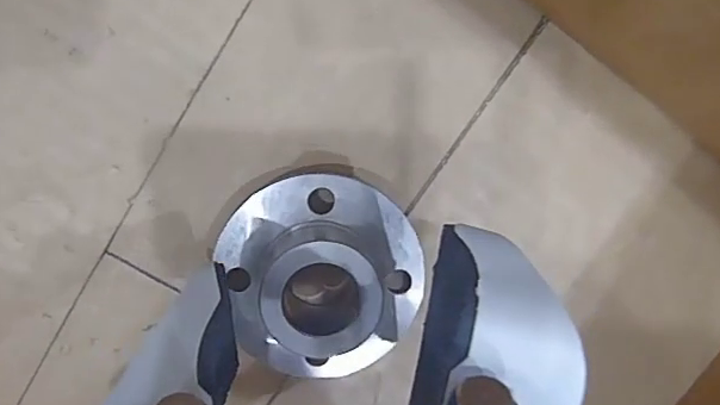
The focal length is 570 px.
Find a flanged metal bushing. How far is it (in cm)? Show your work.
Position in the image: (318, 257)
Edges: (294, 173), (352, 372)
Span in pixels = √((352 - 294)² + (372 - 173)²) = 207 px
Real span ≈ 5.3 cm
Distance from the camera = focal length · real span / span in pixels = 570 · 5.3 / 207 = 14.6 cm
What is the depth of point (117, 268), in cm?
14.8
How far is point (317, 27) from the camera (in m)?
0.134
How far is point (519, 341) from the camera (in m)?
0.099
